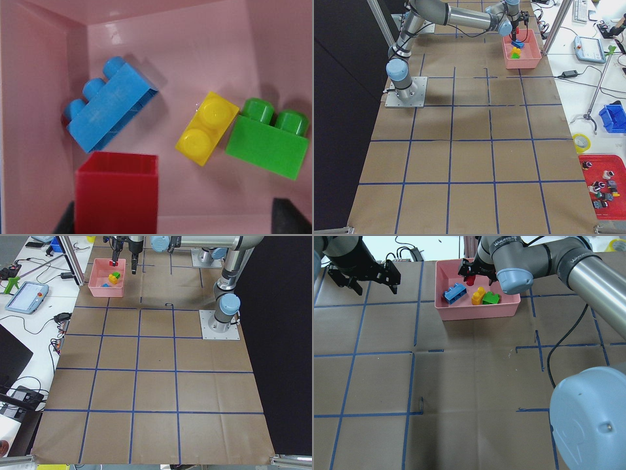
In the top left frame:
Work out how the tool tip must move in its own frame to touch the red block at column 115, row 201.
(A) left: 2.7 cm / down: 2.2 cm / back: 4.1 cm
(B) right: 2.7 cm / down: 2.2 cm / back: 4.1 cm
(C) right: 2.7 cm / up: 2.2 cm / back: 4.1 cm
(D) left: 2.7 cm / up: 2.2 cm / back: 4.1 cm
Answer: (D) left: 2.7 cm / up: 2.2 cm / back: 4.1 cm
